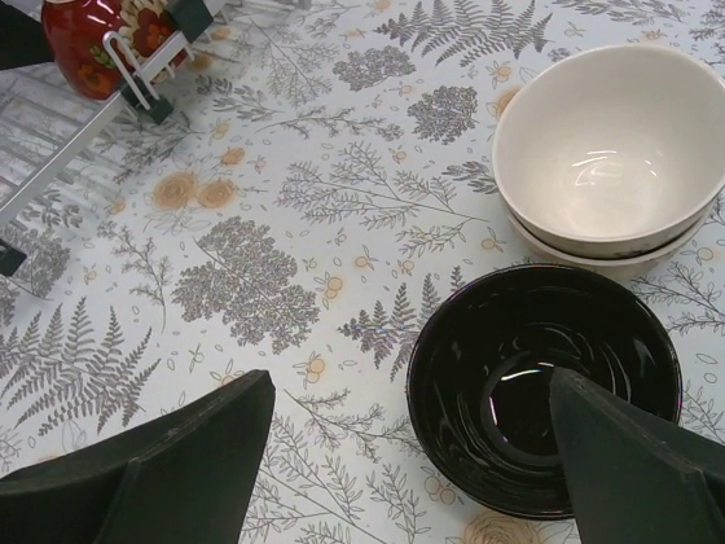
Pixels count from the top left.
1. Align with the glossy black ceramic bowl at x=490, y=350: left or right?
Right
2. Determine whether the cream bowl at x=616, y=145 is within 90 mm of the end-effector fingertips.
No
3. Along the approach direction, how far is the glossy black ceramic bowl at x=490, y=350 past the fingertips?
72 mm
